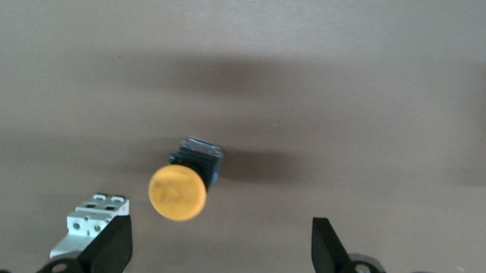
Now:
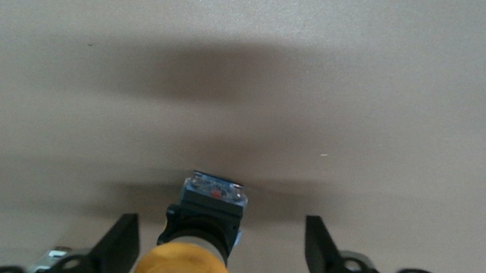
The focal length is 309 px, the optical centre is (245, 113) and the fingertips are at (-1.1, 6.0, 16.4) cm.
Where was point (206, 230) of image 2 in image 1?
[194, 166]
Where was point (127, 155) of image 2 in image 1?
[146, 130]
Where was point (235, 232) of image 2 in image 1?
[212, 170]
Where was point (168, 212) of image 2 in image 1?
[170, 158]
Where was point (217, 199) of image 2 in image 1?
[202, 153]
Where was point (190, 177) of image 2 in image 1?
[185, 141]
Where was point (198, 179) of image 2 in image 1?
[191, 142]
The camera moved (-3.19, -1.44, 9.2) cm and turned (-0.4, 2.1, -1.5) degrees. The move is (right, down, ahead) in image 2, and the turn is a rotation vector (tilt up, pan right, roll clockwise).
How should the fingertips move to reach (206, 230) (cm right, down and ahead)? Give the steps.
In image 1: (194, 166)
Lens distortion: small
With the camera's turn undone = (194, 166) rotated by (0.4, -2.1, 1.5) degrees = (181, 163)
Parallax in y = 163 - 230 = -67 px
Pixels from centre = 163 - 113 = 50 px
Depth = (focal length * move down - pixels from centre * move ahead) / parallax = (309 * (-1.44) - 50 * 9.2) / (-67) = (-444.96 - 460) / (-67) = -904.96 / (-67) = 13.5 cm
Right of the camera = (x - centre x) * depth / focal length = (206 - 245) * 13.5 / 309 = -1.7 cm
Down from the camera = (y - centre y) * depth / focal length = (230 - 113) * 13.5 / 309 = 5.1 cm
From the fingertips = (right, down, depth) - fingertips = (-1.7, 5.1, 13.5) - (-1.1, 6.0, 16.4) = (-0.6, -0.9, -2.9) cm
If I closed now, would that point be between the fingertips? maybe
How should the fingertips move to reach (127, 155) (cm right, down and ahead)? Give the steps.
In image 1: (146, 130)
Lens distortion: small
With the camera's turn undone = (146, 130) rotated by (0.4, -2.1, 1.5) degrees = (133, 125)
Parallax in y = 125 - 155 = -30 px
Pixels from centre = 125 - 113 = 12 px
Depth = (focal length * move down - pixels from centre * move ahead) / parallax = (309 * (-1.44) - 12 * 9.2) / (-30) = (-444.96 - 110.4) / (-30) = -555.36 / (-30) = 18.5 cm
Right of the camera = (x - centre x) * depth / focal length = (127 - 245) * 18.5 / 309 = -7.1 cm
Down from the camera = (y - centre y) * depth / focal length = (155 - 113) * 18.5 / 309 = 2.5 cm
From the fingertips = (right, down, depth) - fingertips = (-7.1, 2.5, 18.5) - (-1.1, 6.0, 16.4) = (-6.0, -3.5, 2.1) cm
If I closed now, would that point be between the fingertips? no
